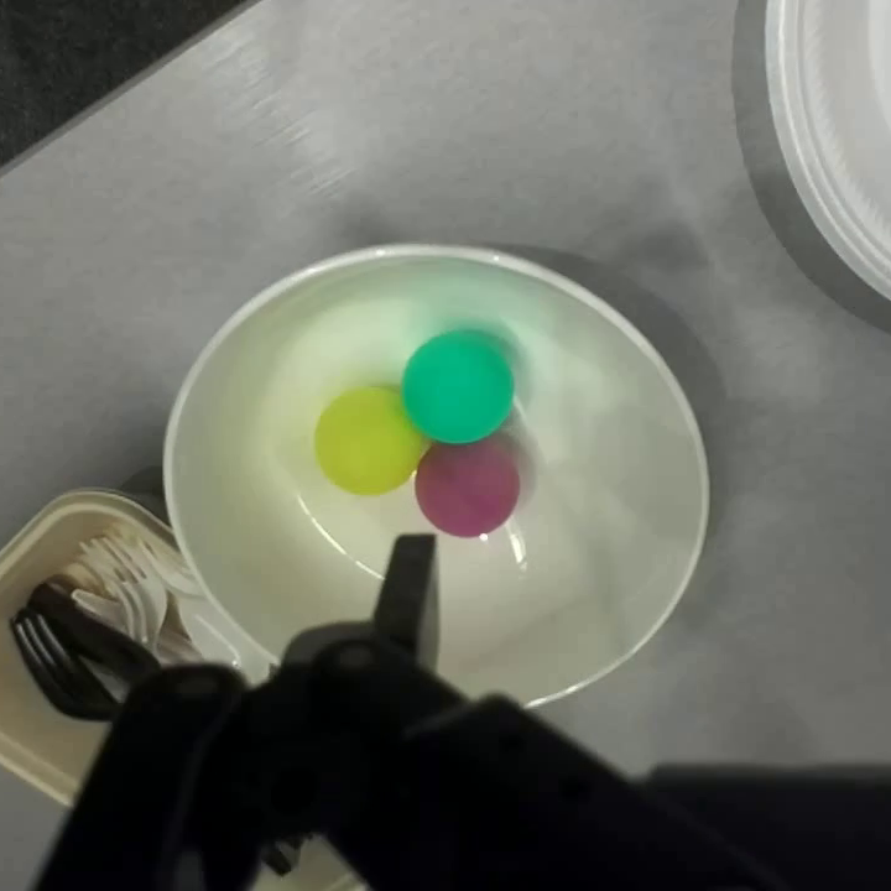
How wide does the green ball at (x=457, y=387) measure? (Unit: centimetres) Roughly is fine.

4 cm

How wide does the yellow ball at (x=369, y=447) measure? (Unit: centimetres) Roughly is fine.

4 cm

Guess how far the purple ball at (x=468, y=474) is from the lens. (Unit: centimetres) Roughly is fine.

33 cm

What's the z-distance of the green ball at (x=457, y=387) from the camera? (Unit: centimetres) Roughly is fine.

32 cm

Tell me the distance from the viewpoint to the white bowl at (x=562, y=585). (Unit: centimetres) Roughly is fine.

35 cm

